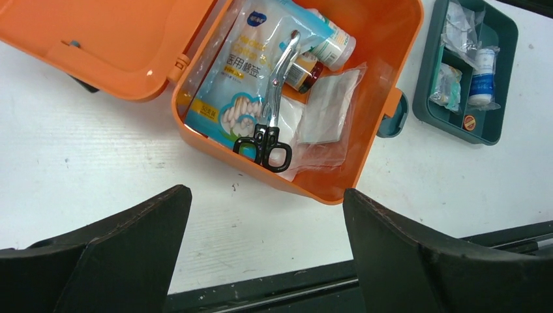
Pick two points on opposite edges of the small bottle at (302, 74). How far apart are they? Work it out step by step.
Physical size ≈ 4.0 cm
Edges: (293, 87), (315, 57)
Size in the image = √((315 − 293)² + (87 − 57)²) = 37 px
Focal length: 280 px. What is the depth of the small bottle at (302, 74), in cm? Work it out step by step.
Distance from the camera = focal length × physical size ÷ size in the image = 280 × 4.0 ÷ 37 = 30.3 cm
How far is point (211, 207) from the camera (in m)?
0.32
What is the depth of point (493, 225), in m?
0.46
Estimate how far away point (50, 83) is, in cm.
27.2
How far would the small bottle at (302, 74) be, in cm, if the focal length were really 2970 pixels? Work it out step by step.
Distance from the camera = focal length × physical size ÷ size in the image = 2970 × 4.0 ÷ 37 = 321.1 cm
